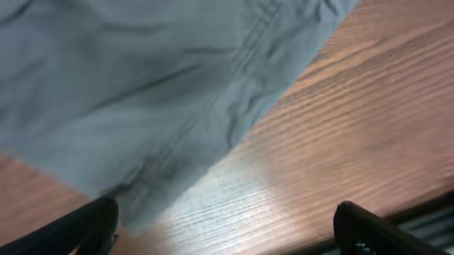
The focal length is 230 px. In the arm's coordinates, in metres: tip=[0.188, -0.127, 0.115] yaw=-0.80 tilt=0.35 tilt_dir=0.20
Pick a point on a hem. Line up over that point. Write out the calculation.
Hem: at (201, 145)
Going straight down, the gripper lands at: (201, 142)
Error right in the picture ≈ -0.001 m
Error up in the picture ≈ -0.004 m
Picture right, in the arm's axes = (cos(yaw), sin(yaw)) = (cos(-0.80), sin(-0.80)) = (0.697, -0.717)
Picture up, in the arm's axes = (-sin(yaw), cos(yaw)) = (0.717, 0.697)
Move = error right × picture right + error up × picture up = -0.001 × (0.697, -0.717) + (-0.004) × (0.717, 0.697) = (-0.004, -0.002) m
New position = tip + move = (0.188, -0.127) + (-0.004, -0.002) = (0.184, -0.129) m
Length of the move = √((-0.004)² + (-0.002)²) = 0.004 m
Lined up before moving (within 0.02 m)? 0.004 < 0.02, so yes
